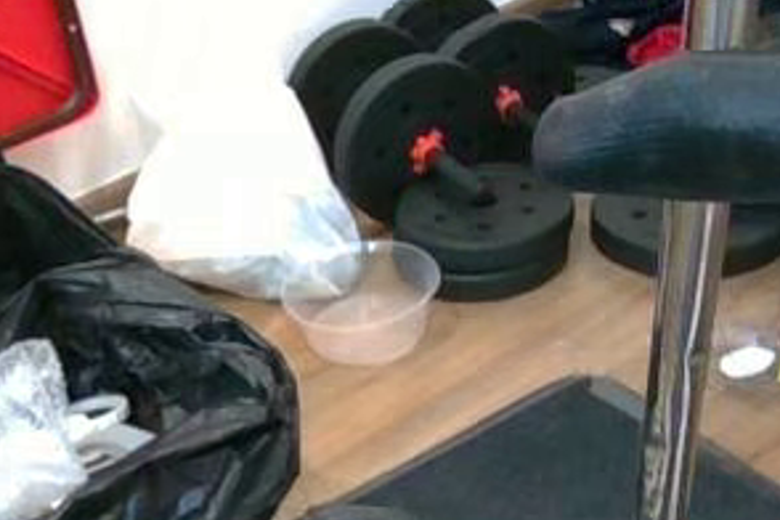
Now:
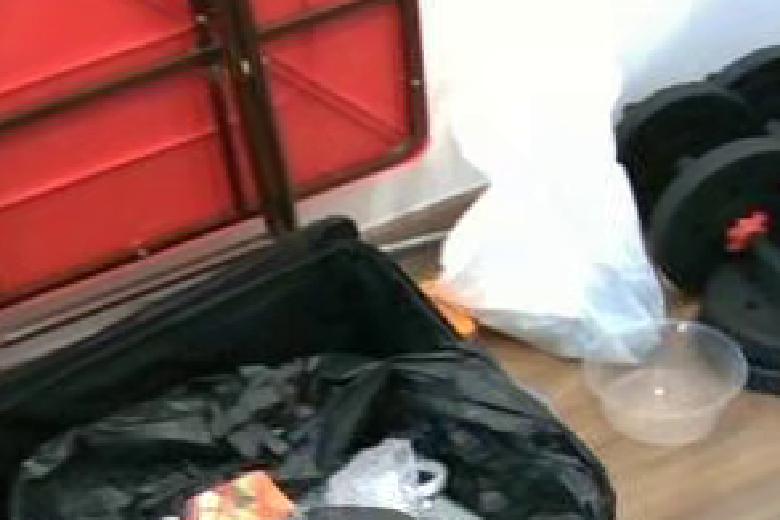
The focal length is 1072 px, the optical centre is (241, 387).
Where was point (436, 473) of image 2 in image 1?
[116, 405]
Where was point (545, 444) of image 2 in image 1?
[212, 335]
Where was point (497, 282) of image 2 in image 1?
[187, 230]
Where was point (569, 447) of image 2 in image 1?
[239, 334]
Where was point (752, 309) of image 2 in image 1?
[440, 221]
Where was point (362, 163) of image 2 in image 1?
[30, 121]
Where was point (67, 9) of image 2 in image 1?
out of view
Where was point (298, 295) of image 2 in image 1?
out of view
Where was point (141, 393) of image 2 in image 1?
out of view
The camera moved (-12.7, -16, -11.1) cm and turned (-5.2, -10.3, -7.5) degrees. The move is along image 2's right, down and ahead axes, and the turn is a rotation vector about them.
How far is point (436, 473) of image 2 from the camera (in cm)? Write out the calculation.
In image 1: (116, 405)
Lens distortion: small
Corrected for the turn = (116, 405) rotated by (5.2, 10.3, 7.5) degrees = (314, 304)
Parallax in y = 304 − 473 = -169 px
Pixels from centre = 304 − 387 = -83 px
Depth = (focal length × move down − pixels from centre × move ahead) ÷ parallax = (1072 × (-16) − (-83) × (-11.1)) ÷ (-169) = (-17152 − 921.3) ÷ (-169) = -18073.3 ÷ (-169) = 106.9 cm
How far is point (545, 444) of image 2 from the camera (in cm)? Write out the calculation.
In image 1: (212, 335)
Lens distortion: small
Corrected for the turn = (212, 335) rotated by (5.2, 10.3, 7.5) degrees = (420, 245)
Parallax in y = 245 − 444 = -199 px
Pixels from centre = 245 − 387 = -142 px
Depth = (focal length × move down − pixels from centre × move ahead) ÷ parallax = (1072 × (-16) − (-142) × (-11.1)) ÷ (-199) = (-17152 − 1576.2) ÷ (-199) = -18728.2 ÷ (-199) = 94.1 cm
